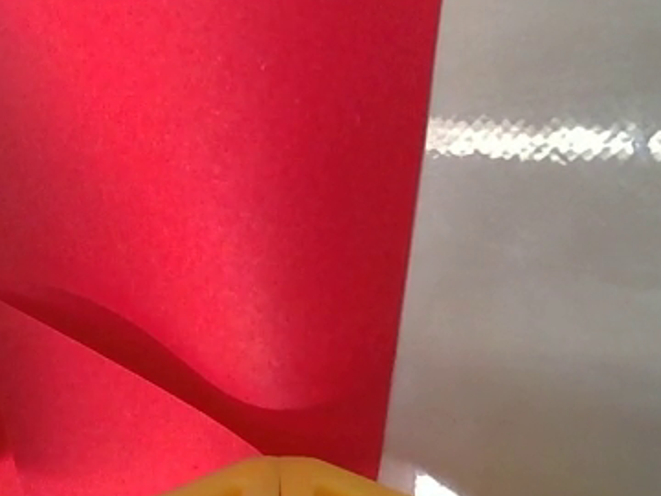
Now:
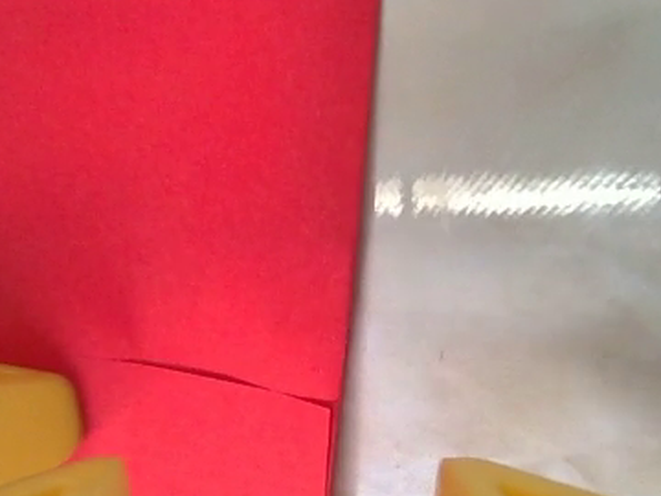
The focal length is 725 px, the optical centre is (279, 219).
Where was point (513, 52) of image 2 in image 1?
[647, 12]
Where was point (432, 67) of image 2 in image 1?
[520, 28]
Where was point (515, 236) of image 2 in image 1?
[627, 276]
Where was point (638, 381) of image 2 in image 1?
out of view
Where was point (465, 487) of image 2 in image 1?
on the gripper
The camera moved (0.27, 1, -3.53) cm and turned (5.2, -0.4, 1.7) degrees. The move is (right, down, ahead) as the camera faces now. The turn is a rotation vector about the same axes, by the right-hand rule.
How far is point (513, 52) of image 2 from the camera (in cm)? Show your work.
In image 1: (647, 12)
Lens distortion: small
With the camera's turn undone = (647, 12) rotated by (-5.2, 0.4, -1.7) degrees = (640, 70)
Parallax in x = 640 - 513 = 127 px
Pixels from centre = 640 - 279 = 361 px
Depth = (focal length · move right - pixels from centre · move ahead) / parallax = (725 · 0.27 - 361 · (-3.53)) / 127 = (195.75 - (-1274.33)) / 127 = 1470.08 / 127 = 11.6 cm
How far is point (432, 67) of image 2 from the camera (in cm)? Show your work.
In image 1: (520, 28)
Lens distortion: small
With the camera's turn undone = (520, 28) rotated by (-5.2, 0.4, -1.7) degrees = (516, 90)
Parallax in x = 516 - 432 = 84 px
Pixels from centre = 516 - 279 = 237 px
Depth = (focal length · move right - pixels from centre · move ahead) / parallax = (725 · 0.27 - 237 · (-3.53)) / 84 = (195.75 - (-836.61)) / 84 = 1032.36 / 84 = 12.3 cm
